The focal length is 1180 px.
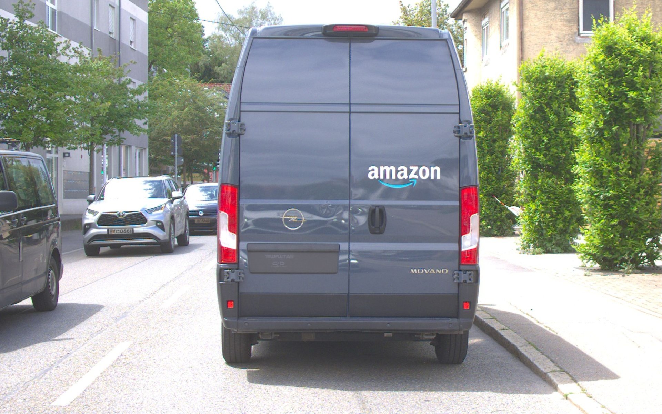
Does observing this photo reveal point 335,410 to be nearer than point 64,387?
Yes

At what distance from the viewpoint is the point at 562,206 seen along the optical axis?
857 inches

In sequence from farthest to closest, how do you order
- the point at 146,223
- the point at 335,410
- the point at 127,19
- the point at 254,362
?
the point at 127,19, the point at 146,223, the point at 254,362, the point at 335,410

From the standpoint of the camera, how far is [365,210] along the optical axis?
28.5 ft

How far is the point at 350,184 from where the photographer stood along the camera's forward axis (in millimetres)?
8679

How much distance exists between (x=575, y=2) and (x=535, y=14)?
1263 millimetres

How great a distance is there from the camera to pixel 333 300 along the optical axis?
28.6 feet

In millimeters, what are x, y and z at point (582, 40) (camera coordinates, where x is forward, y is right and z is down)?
(35961, 7719, -4906)

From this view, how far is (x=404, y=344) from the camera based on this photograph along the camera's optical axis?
9538 mm

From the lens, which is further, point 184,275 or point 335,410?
point 184,275

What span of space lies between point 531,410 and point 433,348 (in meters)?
0.98

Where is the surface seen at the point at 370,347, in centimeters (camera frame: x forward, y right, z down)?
(959, 34, 117)

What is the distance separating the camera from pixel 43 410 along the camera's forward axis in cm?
787

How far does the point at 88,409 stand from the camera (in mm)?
7914

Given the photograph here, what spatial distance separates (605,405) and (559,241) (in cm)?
1401

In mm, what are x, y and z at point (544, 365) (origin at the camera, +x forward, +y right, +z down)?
(9492, 1732, 1301)

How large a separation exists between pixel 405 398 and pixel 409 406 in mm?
200

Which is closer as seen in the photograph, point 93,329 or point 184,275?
point 93,329

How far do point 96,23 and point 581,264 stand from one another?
30643mm

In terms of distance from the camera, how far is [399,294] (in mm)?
8726

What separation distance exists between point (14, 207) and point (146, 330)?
1813mm

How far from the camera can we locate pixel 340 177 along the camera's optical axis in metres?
8.68

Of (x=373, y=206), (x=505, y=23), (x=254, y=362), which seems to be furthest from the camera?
(x=505, y=23)
